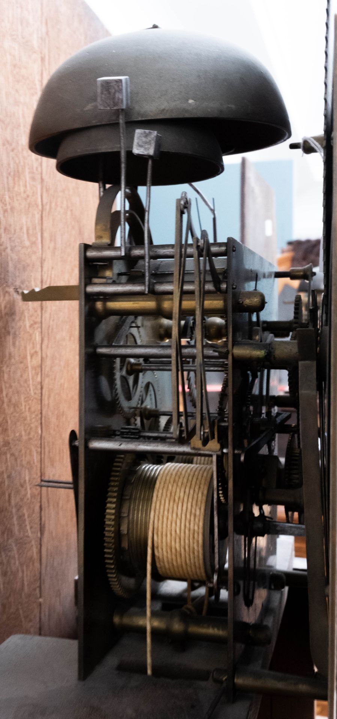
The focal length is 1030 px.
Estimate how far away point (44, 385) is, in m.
0.59
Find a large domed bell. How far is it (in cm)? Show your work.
Pixel: (161, 101)
Edges: (34, 118), (280, 97)
Apparent size = sqrt((280 - 34)^2 + (118 - 97)^2) = 247 px
Actual size: about 10.4 cm
Distance = focal length * actual size / apparent size = 1030 * 10.4 / 247 = 43.4 cm
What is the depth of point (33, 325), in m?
0.57
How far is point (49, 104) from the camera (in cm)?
43.8
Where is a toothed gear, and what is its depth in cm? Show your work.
Pixel: (113, 528)
Edges: (117, 454), (117, 595)
Apparent size = 595 - 454 = 141 px
Actual size: about 6.3 cm
Distance = focal length * actual size / apparent size = 1030 * 6.3 / 141 = 46.0 cm
